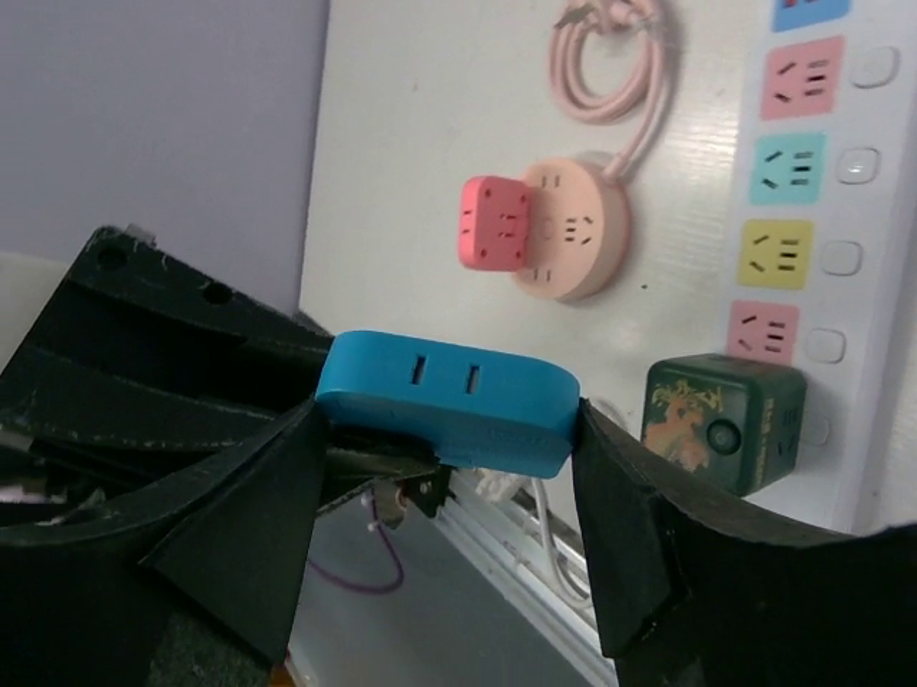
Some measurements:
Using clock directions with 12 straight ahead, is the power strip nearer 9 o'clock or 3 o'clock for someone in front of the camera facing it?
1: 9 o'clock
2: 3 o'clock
1: 9 o'clock
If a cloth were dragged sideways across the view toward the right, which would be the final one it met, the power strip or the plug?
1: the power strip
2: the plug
1: the power strip
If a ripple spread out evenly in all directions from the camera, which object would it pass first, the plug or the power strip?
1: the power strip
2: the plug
2: the plug
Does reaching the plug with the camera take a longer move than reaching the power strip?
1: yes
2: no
2: no
